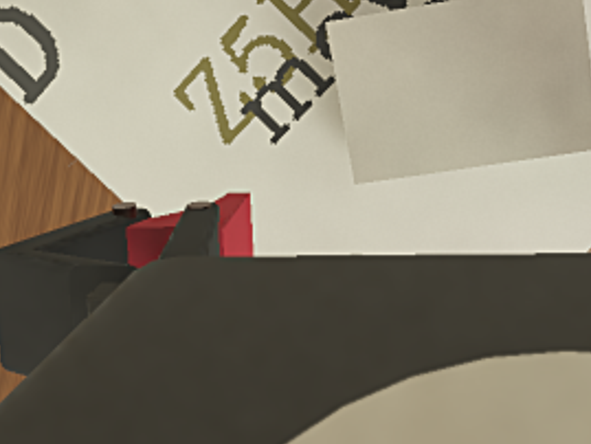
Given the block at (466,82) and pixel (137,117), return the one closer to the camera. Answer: the block at (466,82)
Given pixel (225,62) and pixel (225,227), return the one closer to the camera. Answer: pixel (225,227)
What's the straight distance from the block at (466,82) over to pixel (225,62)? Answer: 69 mm
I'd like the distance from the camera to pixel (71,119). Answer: 196 mm
